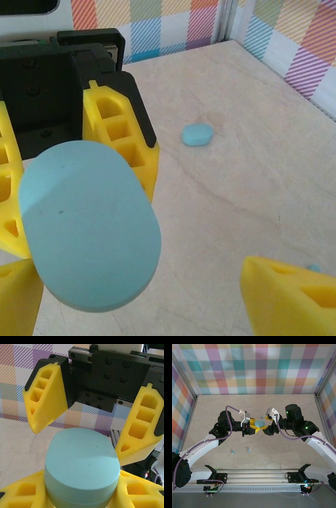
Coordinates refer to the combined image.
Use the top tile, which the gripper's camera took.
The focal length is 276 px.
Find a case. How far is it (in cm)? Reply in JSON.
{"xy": [92, 224], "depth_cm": 8.3}
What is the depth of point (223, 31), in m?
0.82
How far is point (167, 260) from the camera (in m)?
0.40
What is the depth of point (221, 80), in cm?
66.9
